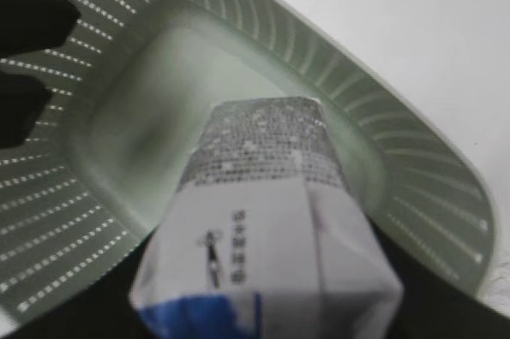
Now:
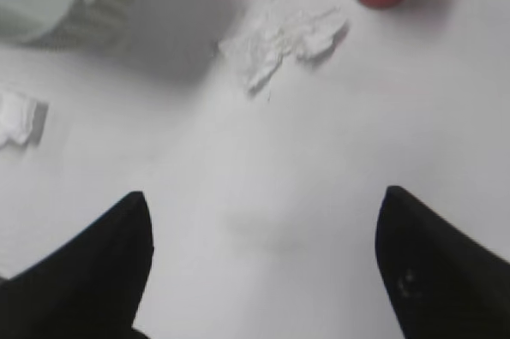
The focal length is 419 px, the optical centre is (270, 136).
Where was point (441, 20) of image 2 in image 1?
out of view
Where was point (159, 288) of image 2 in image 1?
out of view
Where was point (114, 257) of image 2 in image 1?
on the gripper
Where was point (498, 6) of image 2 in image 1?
out of view
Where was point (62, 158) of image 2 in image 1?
out of view
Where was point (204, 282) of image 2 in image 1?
out of view
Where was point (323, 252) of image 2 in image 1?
out of view
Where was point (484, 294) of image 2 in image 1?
on the gripper
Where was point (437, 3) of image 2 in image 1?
out of view
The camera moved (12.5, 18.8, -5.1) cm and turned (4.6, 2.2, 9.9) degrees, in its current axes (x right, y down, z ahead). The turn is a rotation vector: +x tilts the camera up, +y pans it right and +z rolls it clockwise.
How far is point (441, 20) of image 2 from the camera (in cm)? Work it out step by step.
Match in image 1: out of view, so can't triangulate
Depth ≈ 34.1 cm
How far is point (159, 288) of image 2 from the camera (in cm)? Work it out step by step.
Match in image 1: out of view, so can't triangulate
Depth ≈ 34.4 cm
